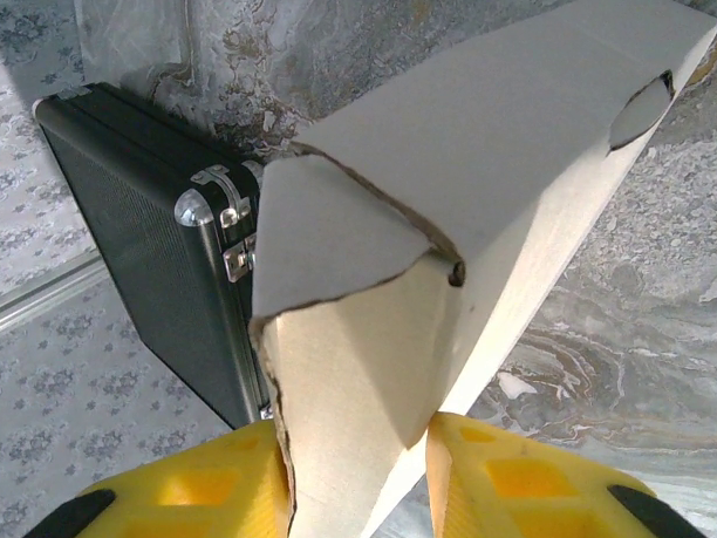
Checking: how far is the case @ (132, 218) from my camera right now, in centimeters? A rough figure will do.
31 cm
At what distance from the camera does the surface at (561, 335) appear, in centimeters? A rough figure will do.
21 cm
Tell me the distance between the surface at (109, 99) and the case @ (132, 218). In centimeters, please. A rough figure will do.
10 cm
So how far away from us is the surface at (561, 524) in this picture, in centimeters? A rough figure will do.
6 cm
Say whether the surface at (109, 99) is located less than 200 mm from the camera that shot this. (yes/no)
No
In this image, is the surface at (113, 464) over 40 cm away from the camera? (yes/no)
Yes
